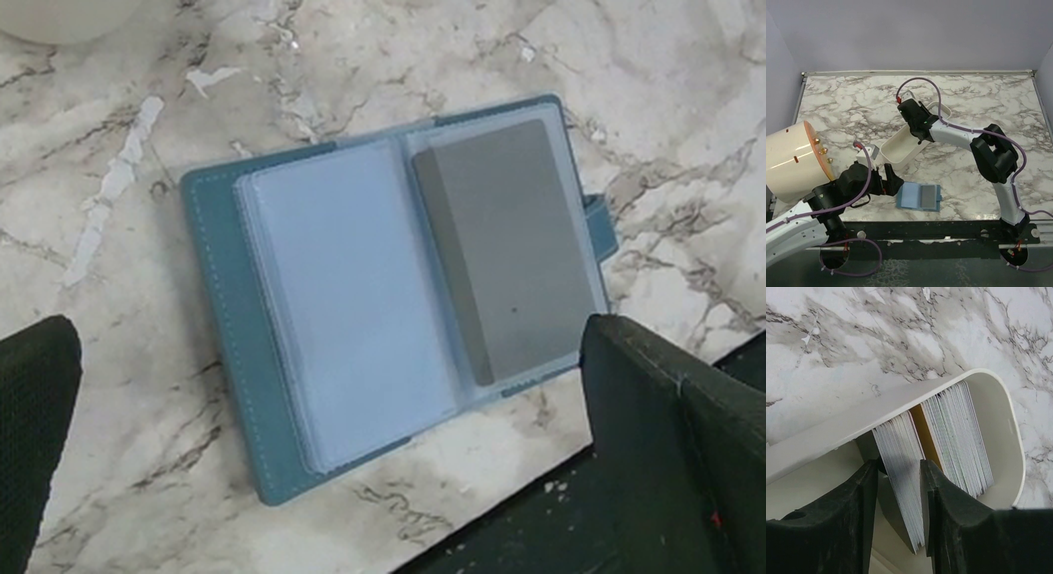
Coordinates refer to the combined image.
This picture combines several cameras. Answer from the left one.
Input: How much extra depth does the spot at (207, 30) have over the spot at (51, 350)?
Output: Around 13.6 centimetres deeper.
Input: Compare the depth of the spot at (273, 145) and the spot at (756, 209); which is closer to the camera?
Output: The nearer one is the spot at (273, 145).
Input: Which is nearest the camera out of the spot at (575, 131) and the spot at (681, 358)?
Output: The spot at (681, 358) is closer.
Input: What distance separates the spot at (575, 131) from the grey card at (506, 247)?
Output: Best guess: 7.1 centimetres.
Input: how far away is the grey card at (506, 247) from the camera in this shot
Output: 30.4 centimetres.
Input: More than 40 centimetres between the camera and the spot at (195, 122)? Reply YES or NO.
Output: NO
